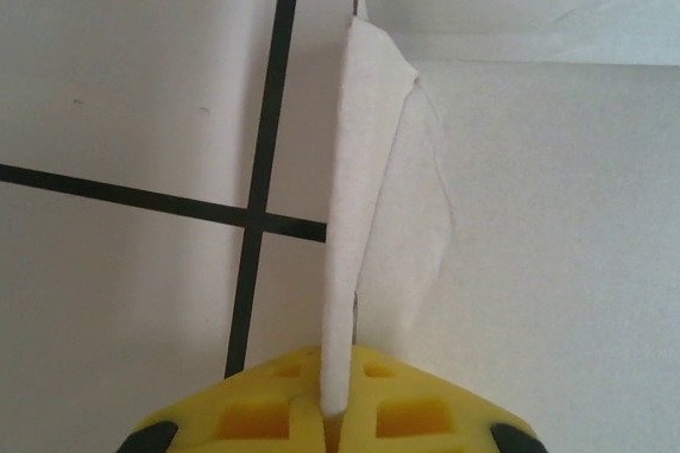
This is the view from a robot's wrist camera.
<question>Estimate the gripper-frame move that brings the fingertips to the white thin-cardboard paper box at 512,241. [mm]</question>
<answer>right 35, then up 27, then forward 6</answer>
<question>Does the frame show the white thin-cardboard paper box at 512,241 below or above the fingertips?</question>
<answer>above</answer>
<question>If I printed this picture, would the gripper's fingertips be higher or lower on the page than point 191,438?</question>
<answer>higher</answer>
